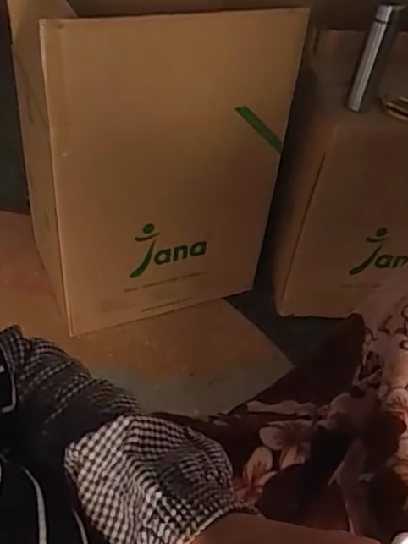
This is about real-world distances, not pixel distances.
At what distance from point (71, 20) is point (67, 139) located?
0.819 ft

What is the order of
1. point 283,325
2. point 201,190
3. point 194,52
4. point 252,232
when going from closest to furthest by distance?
point 194,52
point 201,190
point 252,232
point 283,325

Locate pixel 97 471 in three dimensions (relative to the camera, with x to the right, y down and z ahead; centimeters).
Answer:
(-5.6, 10.5, 29.7)

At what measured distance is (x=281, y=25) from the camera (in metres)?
1.092

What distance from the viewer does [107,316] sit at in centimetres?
149.6

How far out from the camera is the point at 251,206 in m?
1.438

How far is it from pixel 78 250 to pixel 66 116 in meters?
0.370

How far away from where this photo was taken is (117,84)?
1.057 meters

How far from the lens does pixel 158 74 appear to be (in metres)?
1.064

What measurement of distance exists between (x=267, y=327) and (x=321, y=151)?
55.0 centimetres

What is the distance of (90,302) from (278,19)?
0.808 meters

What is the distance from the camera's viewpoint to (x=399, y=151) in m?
1.324

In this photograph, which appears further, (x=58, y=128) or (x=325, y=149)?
(x=325, y=149)

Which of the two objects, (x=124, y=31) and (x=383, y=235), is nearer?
(x=124, y=31)

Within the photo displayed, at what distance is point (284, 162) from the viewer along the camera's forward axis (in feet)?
4.765

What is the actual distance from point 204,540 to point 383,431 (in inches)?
11.72

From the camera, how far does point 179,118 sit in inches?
46.52

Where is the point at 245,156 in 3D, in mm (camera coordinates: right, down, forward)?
(97, -268, 1316)

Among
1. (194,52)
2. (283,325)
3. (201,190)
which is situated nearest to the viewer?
(194,52)

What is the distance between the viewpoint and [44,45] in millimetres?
960

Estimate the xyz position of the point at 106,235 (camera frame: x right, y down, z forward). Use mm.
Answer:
(-229, -86, 1335)

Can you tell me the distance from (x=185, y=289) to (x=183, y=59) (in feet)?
2.131

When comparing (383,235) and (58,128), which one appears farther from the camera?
(383,235)
